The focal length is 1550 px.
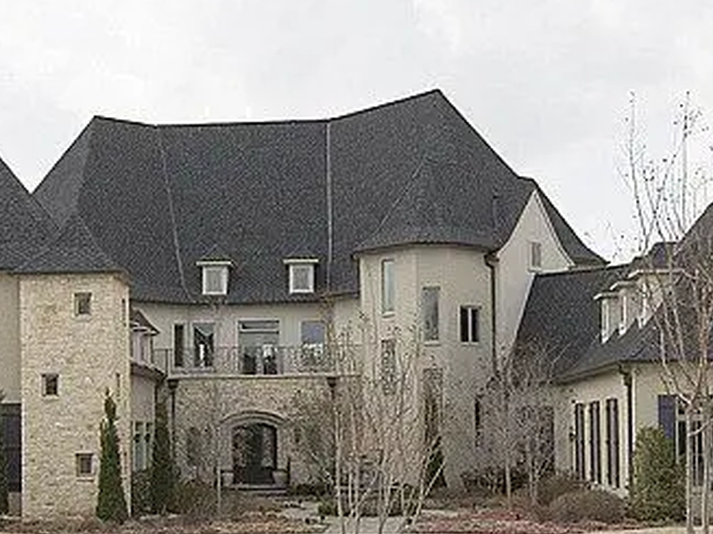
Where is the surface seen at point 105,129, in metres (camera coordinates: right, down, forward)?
(-8.00, -4.38, 49.50)

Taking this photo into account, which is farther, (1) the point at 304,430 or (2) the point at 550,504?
(1) the point at 304,430

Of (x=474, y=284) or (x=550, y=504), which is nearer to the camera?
(x=550, y=504)

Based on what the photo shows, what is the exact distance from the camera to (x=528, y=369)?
38.4 meters

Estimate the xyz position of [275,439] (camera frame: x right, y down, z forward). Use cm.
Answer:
(-242, 518, 4653)

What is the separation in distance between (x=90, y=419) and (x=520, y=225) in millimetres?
15967

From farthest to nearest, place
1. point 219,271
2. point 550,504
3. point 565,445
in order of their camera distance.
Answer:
point 219,271 → point 565,445 → point 550,504

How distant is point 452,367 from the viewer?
4270 cm

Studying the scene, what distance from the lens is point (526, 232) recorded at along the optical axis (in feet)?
149

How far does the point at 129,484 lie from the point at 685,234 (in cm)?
2446

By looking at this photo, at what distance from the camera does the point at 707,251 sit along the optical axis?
45.9ft

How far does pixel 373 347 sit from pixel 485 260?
5.28 m

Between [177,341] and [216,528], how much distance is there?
53.1 feet

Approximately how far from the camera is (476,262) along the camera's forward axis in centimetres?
4374

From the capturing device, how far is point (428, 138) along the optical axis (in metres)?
47.1

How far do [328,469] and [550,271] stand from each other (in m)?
10.9

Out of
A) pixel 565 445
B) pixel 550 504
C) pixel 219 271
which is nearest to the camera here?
pixel 550 504

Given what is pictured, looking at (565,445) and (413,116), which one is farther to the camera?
(413,116)

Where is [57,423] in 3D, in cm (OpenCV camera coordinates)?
(-661, 347, 3409)

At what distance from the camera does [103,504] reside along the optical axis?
3305 centimetres

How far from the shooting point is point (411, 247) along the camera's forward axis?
43.1 m

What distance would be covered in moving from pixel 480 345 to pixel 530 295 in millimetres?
2490

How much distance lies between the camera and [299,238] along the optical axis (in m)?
48.1
